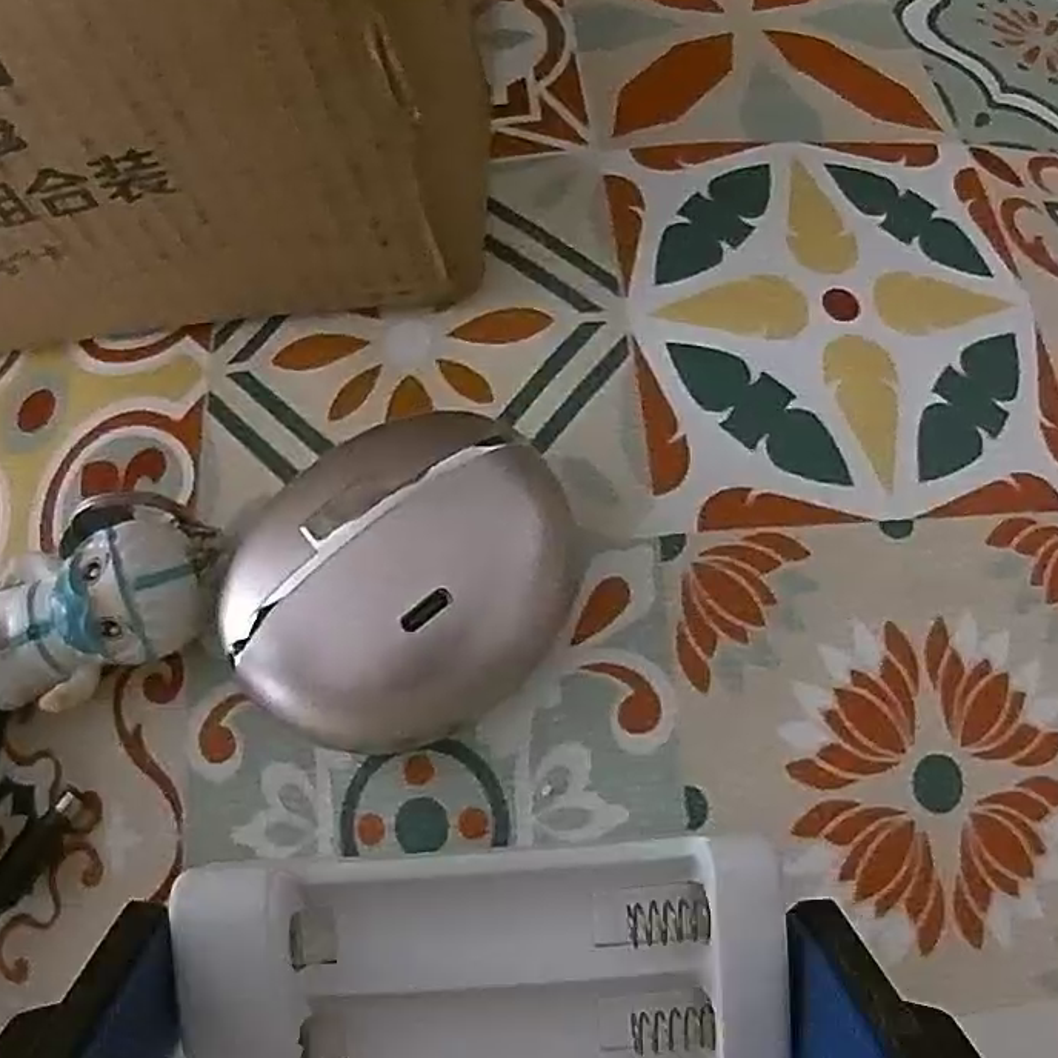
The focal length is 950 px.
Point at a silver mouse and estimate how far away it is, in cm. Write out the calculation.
Location: (402, 586)
Edges: (252, 697), (551, 473)
Apparent size = sqrt((551 - 252)**2 + (697 - 473)**2) = 374 px
Physical size ~ 6.1 cm
Depth = focal length * physical size / apparent size = 950 * 6.1 / 374 = 15.5 cm
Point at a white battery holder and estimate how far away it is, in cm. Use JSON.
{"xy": [555, 1023], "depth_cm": 11.0}
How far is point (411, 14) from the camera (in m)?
0.12
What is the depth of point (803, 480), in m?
0.17
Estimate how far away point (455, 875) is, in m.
0.11
